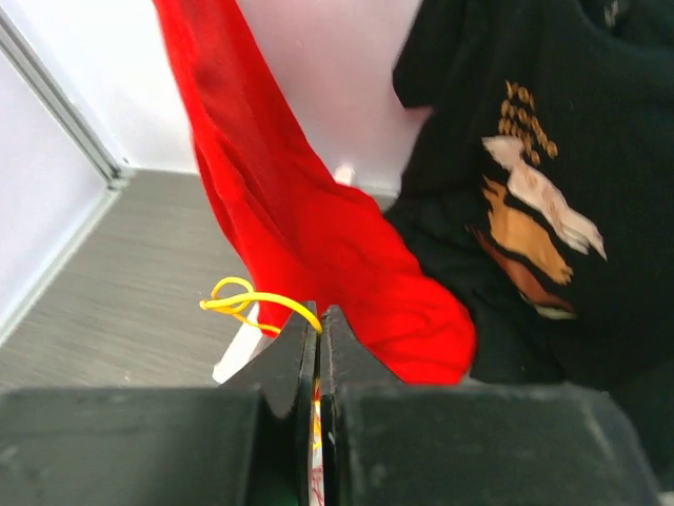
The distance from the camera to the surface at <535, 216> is 395 mm.
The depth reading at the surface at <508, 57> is 371 mm.
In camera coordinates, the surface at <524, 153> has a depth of 388 mm.
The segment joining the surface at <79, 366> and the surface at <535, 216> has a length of 604 mm.
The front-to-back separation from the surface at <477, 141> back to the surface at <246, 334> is 112 mm.
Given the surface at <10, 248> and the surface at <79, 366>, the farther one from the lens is the surface at <10, 248>.
